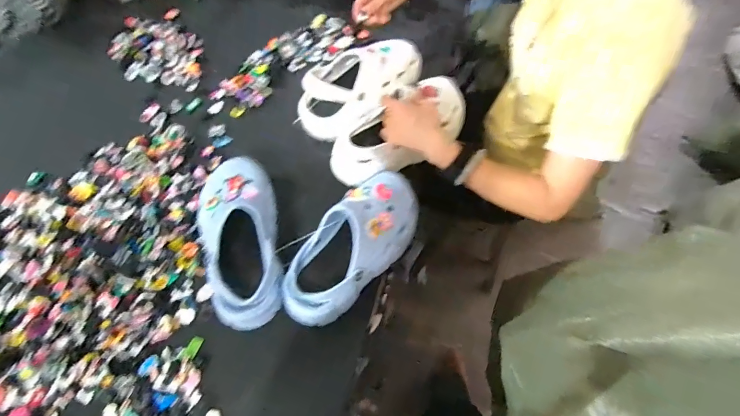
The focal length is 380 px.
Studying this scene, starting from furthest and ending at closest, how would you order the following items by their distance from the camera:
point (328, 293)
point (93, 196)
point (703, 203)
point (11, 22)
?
point (703, 203), point (11, 22), point (93, 196), point (328, 293)

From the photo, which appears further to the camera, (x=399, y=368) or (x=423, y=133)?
(x=399, y=368)

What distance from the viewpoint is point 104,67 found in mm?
1042

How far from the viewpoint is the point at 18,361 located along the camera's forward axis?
1.781 feet

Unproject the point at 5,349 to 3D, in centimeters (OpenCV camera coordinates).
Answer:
(-52.7, 20.4, 55.1)

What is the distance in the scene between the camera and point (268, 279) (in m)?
0.523

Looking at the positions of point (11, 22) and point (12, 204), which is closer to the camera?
point (12, 204)

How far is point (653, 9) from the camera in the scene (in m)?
0.504

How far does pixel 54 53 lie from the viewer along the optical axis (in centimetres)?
90.4

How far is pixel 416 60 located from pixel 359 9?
0.155m

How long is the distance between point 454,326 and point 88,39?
1.415m

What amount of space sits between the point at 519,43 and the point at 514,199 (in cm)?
32.2

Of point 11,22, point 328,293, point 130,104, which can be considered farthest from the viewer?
point 130,104

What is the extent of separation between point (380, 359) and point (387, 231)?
1028mm

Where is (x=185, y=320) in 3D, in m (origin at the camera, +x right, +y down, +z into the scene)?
(-0.280, 0.171, 0.581)

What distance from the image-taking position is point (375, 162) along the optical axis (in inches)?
24.65

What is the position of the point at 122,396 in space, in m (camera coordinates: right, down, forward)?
(-0.342, 0.261, 0.528)

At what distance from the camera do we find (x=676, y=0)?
19.21 inches

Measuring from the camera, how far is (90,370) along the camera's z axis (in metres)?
0.545

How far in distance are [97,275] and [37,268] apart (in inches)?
4.65

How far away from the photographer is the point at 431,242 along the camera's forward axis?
1466 millimetres

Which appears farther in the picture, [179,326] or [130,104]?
[130,104]

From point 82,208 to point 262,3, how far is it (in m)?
0.583
